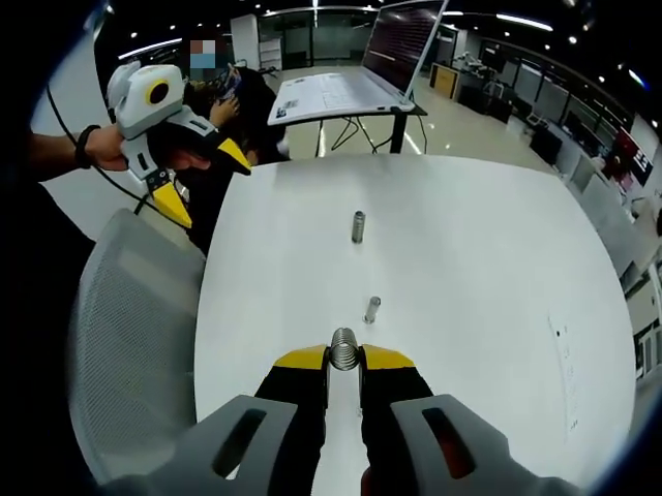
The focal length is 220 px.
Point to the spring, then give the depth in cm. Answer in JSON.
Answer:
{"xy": [342, 349], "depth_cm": 11.5}

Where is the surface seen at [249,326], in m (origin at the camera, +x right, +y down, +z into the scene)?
(-0.116, 0.095, 0.255)

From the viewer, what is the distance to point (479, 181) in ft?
1.43

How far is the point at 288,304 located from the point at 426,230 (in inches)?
9.65

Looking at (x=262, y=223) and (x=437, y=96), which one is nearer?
(x=262, y=223)

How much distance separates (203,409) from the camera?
0.603 ft

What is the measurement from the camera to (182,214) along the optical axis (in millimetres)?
146

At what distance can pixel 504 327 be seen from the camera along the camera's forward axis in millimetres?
243

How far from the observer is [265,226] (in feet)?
1.14

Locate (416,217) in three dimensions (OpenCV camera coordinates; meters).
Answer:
(0.133, -0.061, 0.359)

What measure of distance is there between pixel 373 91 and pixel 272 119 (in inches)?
8.55

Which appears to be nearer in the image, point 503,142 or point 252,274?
point 252,274

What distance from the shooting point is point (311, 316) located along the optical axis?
264 mm

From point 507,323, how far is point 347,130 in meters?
2.44

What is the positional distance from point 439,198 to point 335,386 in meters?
0.37

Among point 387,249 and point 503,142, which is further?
point 503,142

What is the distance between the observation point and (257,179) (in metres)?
0.42

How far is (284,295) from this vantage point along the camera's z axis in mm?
281
